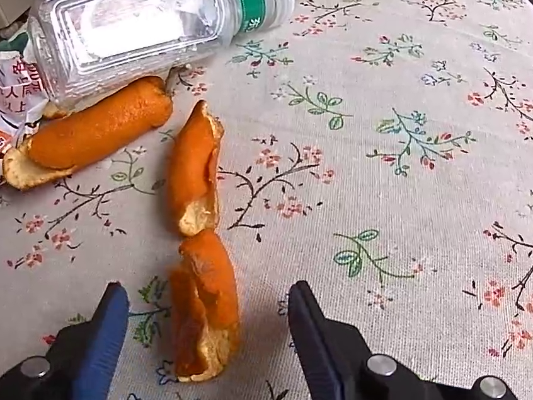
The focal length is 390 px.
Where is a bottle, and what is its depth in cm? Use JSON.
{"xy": [98, 35], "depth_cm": 16.2}
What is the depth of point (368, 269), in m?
0.130
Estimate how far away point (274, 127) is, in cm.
18.4
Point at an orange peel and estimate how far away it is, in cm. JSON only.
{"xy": [203, 285], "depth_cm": 12.2}
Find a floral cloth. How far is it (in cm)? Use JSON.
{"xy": [423, 157], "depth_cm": 15.5}
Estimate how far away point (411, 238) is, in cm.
13.3
